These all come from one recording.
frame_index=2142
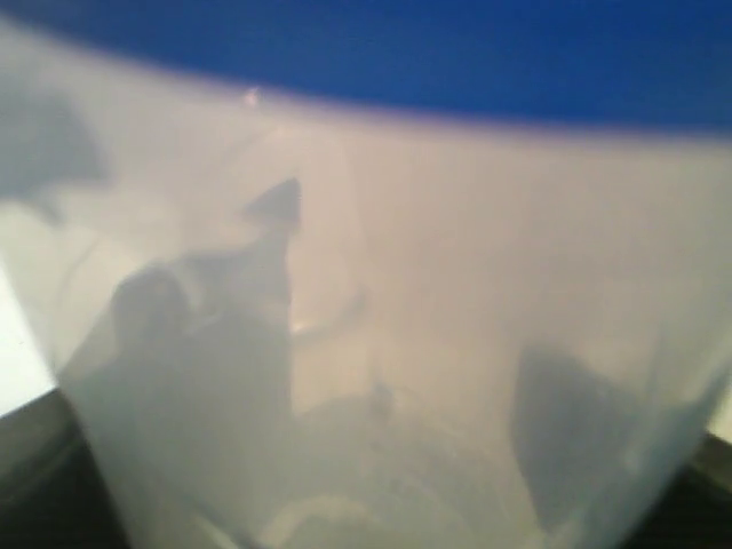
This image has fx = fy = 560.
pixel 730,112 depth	10.6 inches.
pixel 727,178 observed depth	10.3 inches.
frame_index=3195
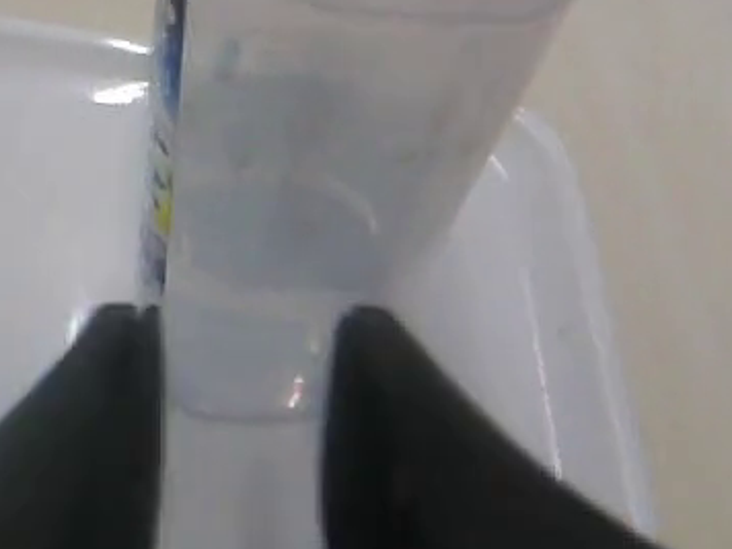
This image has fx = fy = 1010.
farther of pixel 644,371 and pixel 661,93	Pixel 661,93.
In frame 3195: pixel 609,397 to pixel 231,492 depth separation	1.5 inches.
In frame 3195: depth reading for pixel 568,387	10.7 inches.
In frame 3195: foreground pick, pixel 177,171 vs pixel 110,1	Pixel 177,171.
